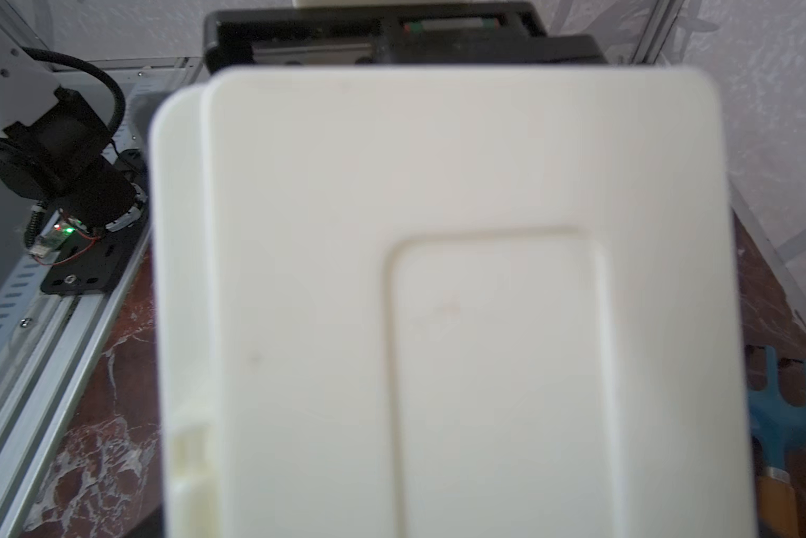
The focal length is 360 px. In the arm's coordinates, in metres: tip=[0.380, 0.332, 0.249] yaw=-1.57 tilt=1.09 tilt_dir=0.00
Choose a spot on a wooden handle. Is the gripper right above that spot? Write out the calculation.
Wooden handle: at (777, 500)
Where the gripper would land: (444, 488)
Error right in the picture ≈ 0.250 m
Error up in the picture ≈ -0.004 m
Picture right, in the arm's axes = (cos(yaw), sin(yaw)) = (cos(-1.57), sin(-1.57)) = (0.001, -1.000)
Picture up, in the arm's axes = (-sin(yaw), cos(yaw)) = (1.000, 0.001)
Move = error right × picture right + error up × picture up = 0.250 × (0.001, -1.000) + (-0.004) × (1.000, 0.001) = (-0.004, -0.250) m
Goal = tip + move = (0.380, 0.332) + (-0.004, -0.250) = (0.376, 0.082) m
Distance to move = √((-0.004)² + (-0.250)²) = 0.250 m
Lined up (within 0.02 m)? 0.250 ≥ 0.02, so no
